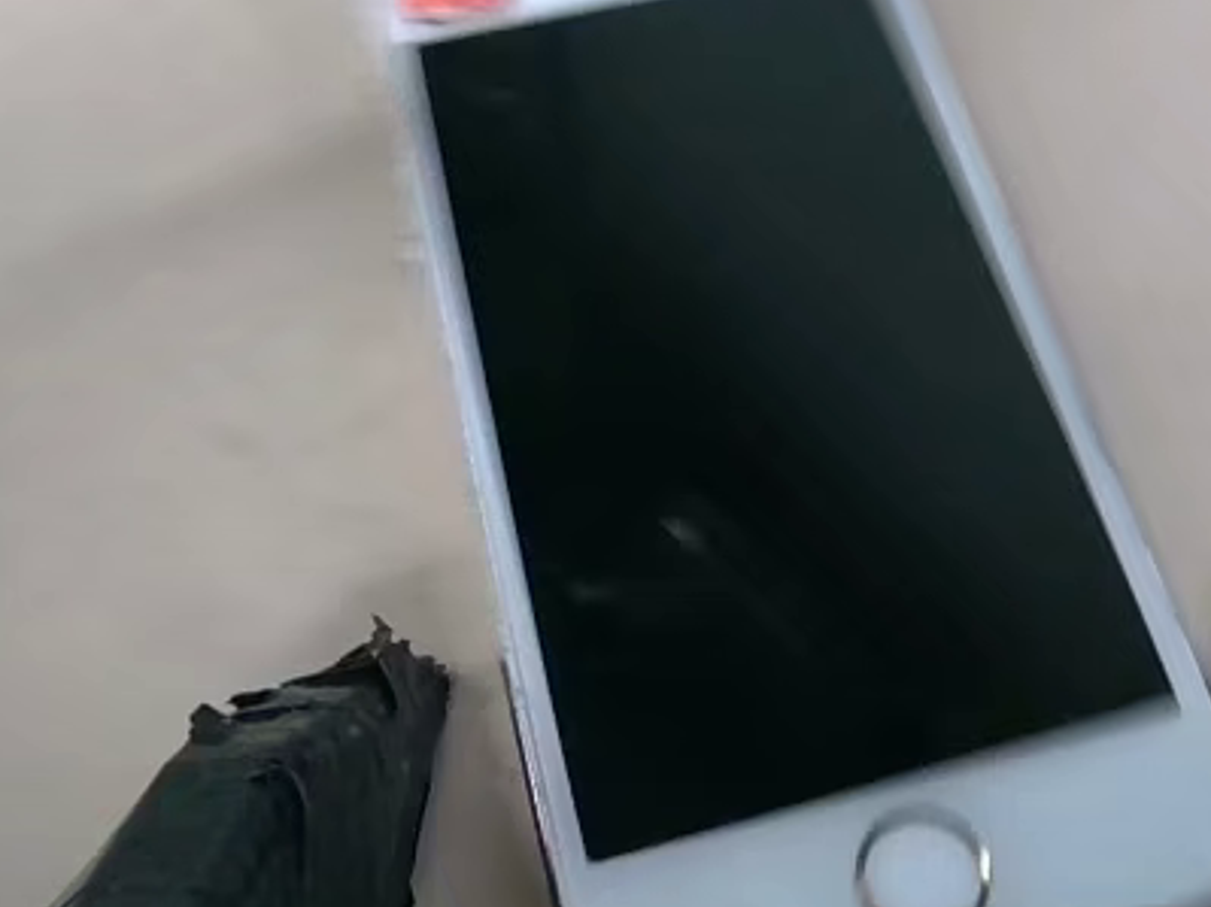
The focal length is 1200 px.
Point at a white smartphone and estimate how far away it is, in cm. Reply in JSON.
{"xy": [872, 735], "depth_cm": 9.5}
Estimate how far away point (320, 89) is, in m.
0.131
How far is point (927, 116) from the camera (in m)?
0.120
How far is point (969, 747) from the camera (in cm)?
9.4
